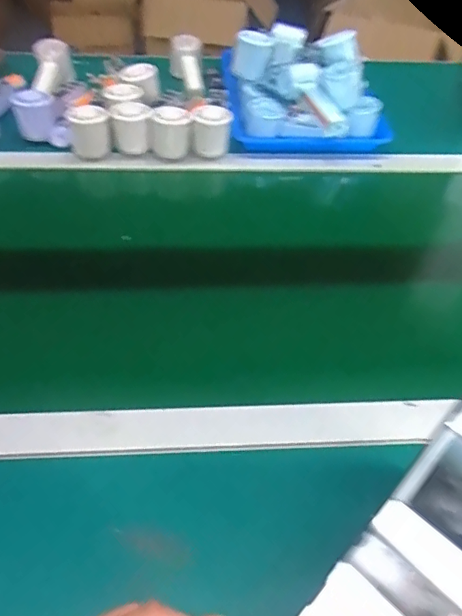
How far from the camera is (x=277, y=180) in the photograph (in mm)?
832

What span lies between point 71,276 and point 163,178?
0.834 feet

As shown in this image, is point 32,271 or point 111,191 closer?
point 32,271

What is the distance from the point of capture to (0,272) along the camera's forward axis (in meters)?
0.620

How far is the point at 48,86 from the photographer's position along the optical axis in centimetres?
88.6

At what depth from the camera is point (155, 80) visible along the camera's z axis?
0.837 metres

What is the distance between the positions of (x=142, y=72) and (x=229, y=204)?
265 mm

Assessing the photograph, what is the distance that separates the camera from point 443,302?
0.922 meters

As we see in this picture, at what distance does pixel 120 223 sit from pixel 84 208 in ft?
0.228

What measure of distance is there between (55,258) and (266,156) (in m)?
0.372

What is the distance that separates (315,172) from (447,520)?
0.590 meters

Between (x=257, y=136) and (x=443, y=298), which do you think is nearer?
(x=257, y=136)

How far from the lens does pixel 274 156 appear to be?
79.2 cm

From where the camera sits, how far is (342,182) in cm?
88.2

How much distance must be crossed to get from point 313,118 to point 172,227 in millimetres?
303

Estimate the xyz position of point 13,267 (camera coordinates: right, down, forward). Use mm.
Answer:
(-279, -52, 625)

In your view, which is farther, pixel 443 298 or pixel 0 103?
pixel 443 298

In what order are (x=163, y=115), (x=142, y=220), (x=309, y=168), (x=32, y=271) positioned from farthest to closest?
(x=142, y=220) > (x=309, y=168) > (x=163, y=115) > (x=32, y=271)

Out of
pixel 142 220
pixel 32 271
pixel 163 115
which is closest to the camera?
pixel 32 271

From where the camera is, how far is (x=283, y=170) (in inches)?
31.66

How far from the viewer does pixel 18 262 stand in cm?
62.5

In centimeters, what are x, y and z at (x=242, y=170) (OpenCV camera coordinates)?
(1.8, -22.5, 79.4)

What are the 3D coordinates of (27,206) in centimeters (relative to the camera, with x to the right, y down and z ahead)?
(-35.2, -17.6, 84.3)
